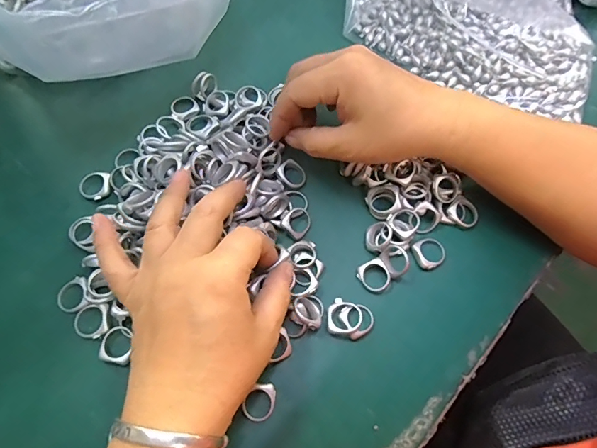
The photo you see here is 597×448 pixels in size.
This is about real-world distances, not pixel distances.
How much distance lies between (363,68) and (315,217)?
0.11 metres

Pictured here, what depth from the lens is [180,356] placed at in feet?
0.63

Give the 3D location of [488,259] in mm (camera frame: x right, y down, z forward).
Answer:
(136, 26, 289)

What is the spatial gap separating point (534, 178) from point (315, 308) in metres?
0.16

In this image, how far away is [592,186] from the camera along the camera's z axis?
239 mm

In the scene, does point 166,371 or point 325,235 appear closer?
point 166,371

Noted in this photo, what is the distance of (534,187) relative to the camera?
25.3 centimetres

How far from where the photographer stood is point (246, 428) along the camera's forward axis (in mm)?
242

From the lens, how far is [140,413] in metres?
0.18

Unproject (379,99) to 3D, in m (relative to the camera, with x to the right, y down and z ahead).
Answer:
(0.048, -0.074, 0.241)

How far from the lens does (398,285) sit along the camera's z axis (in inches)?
11.03

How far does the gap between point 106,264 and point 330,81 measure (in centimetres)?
16.7

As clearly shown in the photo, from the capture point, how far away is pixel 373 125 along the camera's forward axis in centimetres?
24.9

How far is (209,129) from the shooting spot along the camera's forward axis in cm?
31.8

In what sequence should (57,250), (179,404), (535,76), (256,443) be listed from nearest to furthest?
(179,404)
(256,443)
(57,250)
(535,76)

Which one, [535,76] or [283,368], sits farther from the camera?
[535,76]

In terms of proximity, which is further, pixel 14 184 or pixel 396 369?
pixel 14 184

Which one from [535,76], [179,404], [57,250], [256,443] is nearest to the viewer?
[179,404]

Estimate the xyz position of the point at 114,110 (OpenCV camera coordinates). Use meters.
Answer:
(-0.152, -0.094, 0.335)

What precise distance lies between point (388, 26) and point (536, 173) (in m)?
0.20

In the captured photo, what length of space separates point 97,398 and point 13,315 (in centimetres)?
8.2

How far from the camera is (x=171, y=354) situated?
19.3cm

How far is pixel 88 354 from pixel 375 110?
0.23 metres
